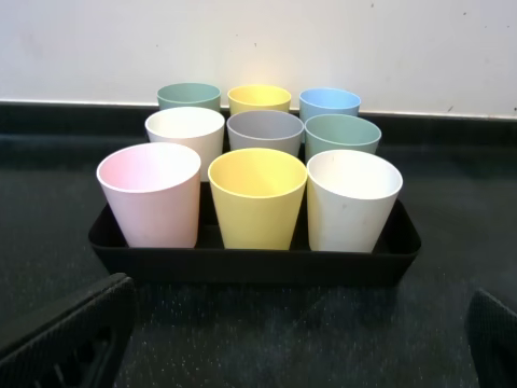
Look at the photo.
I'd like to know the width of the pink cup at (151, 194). 6.9 cm
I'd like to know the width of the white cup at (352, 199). 6.5 cm
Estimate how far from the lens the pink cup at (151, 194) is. 24.0 cm
